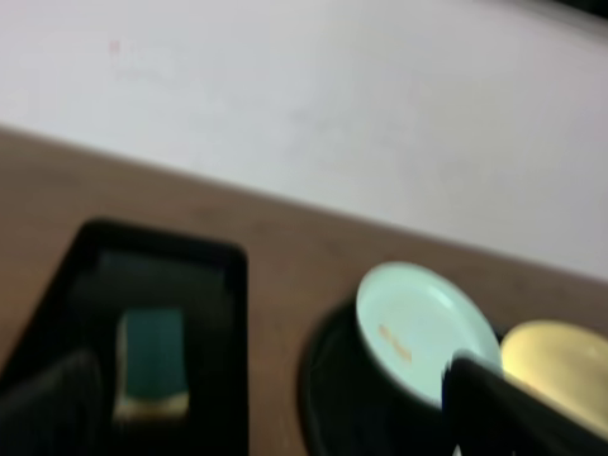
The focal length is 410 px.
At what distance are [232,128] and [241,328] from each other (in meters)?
0.33

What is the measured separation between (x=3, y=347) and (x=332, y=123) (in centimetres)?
49.5

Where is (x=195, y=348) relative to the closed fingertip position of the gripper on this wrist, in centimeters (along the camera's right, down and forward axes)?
(-10.0, 8.6, 30.6)

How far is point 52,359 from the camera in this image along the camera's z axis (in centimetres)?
34.2

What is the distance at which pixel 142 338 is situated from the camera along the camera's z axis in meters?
0.35

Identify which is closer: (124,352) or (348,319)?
(124,352)

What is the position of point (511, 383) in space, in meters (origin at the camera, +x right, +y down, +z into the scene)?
(0.039, 0.030, 0.081)

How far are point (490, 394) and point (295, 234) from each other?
542 mm

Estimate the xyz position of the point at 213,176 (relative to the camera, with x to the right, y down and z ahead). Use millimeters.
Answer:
(-150, -85, 670)

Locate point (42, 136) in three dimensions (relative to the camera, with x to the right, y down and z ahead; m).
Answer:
(-0.411, -0.145, 0.614)

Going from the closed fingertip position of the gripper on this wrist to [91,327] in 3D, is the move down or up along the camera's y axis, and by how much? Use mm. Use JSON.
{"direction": "down", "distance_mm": 62}

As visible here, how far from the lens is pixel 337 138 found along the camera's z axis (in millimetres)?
641

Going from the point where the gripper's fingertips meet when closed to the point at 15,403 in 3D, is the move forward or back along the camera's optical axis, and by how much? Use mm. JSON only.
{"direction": "back", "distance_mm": 30}

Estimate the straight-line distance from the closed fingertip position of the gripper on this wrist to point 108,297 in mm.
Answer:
377

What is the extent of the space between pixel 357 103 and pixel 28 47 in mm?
470

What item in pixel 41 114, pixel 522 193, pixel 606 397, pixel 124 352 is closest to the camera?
pixel 124 352

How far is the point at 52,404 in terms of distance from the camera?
73 millimetres

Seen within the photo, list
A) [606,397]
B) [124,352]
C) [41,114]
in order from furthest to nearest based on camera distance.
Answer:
[41,114], [606,397], [124,352]

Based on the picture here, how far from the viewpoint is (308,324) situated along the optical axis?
1.586 feet

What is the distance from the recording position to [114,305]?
0.41 meters

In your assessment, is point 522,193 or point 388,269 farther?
point 522,193

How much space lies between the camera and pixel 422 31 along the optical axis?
55.5 centimetres

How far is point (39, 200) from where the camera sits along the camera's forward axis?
1.638 ft

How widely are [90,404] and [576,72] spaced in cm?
71.4

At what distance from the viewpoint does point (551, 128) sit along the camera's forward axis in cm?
64.7

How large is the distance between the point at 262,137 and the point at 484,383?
58.2 cm

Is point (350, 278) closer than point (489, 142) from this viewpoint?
Yes
